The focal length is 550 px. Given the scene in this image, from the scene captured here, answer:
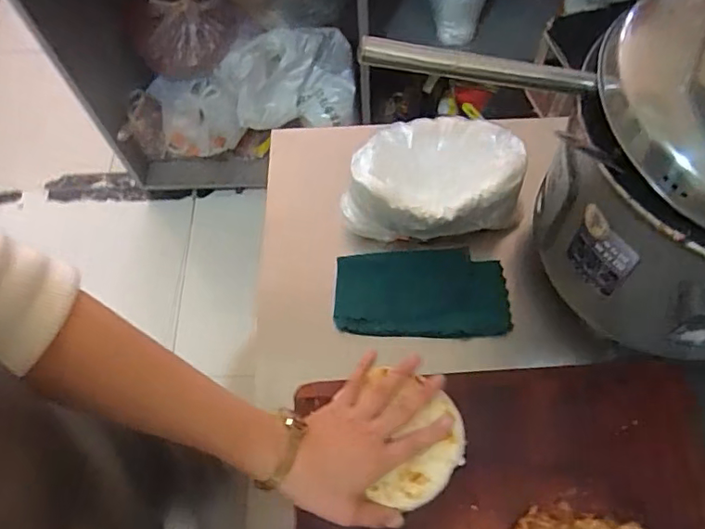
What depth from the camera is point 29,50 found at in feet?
6.782

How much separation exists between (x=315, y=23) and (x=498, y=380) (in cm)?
101.9

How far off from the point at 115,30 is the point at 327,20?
58.2 centimetres

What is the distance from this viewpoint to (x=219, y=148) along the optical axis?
1474mm

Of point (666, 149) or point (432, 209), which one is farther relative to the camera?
point (432, 209)

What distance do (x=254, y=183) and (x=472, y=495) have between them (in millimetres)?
1229

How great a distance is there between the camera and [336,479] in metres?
0.433

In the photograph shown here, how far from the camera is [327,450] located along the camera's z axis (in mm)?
438

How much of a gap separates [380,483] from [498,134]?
0.361 meters

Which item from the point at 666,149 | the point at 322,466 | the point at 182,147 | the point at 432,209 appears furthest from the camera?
the point at 182,147

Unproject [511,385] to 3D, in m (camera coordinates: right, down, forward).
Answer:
(0.155, 0.118, 0.531)

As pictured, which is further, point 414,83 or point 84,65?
point 84,65

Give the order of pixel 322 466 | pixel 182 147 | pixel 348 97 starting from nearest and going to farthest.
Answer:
pixel 322 466
pixel 348 97
pixel 182 147

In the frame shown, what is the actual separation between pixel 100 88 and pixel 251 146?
0.455 m

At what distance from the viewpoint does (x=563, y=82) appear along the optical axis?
40.2cm

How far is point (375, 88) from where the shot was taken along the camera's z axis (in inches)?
51.91

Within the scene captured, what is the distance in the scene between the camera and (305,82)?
1251 millimetres

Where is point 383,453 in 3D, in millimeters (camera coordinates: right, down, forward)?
(26, 160, 461)

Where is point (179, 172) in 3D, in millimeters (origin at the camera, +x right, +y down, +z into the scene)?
(-499, -266, 1575)

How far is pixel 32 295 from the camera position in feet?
1.087

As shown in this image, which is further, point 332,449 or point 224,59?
point 224,59

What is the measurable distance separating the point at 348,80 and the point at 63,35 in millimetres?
788

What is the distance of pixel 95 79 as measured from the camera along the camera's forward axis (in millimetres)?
1513
